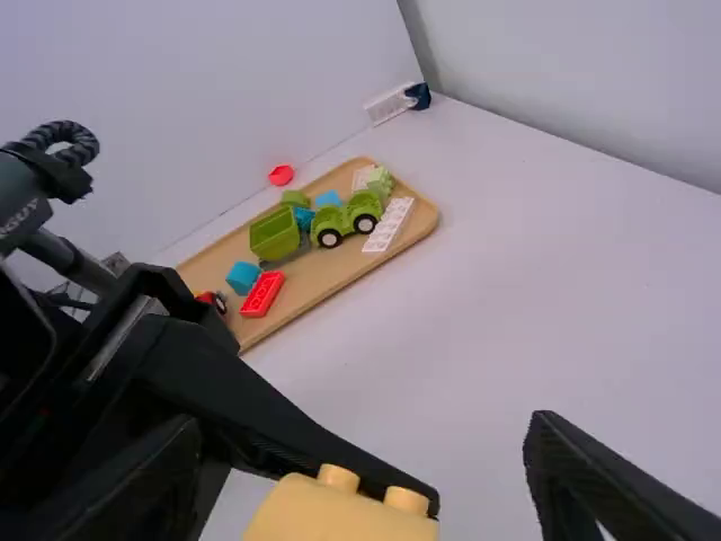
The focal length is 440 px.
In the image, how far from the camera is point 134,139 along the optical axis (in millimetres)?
696

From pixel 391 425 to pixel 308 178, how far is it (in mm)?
512

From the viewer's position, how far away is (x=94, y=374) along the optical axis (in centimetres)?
11.5

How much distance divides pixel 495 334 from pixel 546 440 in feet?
0.95

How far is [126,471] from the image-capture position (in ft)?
0.22

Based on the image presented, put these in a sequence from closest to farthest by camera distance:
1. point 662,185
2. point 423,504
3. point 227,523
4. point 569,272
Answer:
point 423,504 → point 227,523 → point 569,272 → point 662,185

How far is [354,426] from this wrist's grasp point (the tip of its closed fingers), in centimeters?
27.3

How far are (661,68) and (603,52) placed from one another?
6.8cm

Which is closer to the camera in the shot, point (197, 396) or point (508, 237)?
point (197, 396)

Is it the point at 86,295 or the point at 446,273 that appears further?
the point at 86,295

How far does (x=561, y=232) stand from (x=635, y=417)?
19.3 cm

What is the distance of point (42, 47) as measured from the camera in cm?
60.3

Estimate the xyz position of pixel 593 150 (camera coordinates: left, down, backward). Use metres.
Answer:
(-0.256, -0.139, -0.486)

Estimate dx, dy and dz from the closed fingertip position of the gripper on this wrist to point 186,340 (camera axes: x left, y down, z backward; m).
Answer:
(0.046, -0.018, -0.020)

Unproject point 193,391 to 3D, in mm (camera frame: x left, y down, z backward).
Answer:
(41, 28, -107)

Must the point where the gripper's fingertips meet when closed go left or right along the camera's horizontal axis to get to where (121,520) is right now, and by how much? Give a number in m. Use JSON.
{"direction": "left", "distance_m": 0.037}

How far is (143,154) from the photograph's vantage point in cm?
71.1

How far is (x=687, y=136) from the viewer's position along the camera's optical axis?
401 mm

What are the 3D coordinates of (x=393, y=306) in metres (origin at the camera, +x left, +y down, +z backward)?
(-0.031, 0.030, -0.436)

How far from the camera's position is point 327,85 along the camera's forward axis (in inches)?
29.61

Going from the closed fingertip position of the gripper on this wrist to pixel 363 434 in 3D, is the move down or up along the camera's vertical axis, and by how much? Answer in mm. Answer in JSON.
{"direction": "down", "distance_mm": 89}

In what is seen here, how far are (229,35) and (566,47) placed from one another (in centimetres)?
48.1

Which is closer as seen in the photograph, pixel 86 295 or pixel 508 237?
pixel 508 237

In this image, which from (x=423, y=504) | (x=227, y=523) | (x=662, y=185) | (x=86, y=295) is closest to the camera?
(x=423, y=504)

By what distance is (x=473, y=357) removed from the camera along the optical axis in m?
0.35

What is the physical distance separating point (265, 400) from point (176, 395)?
0.070ft

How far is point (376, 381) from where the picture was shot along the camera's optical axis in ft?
1.24
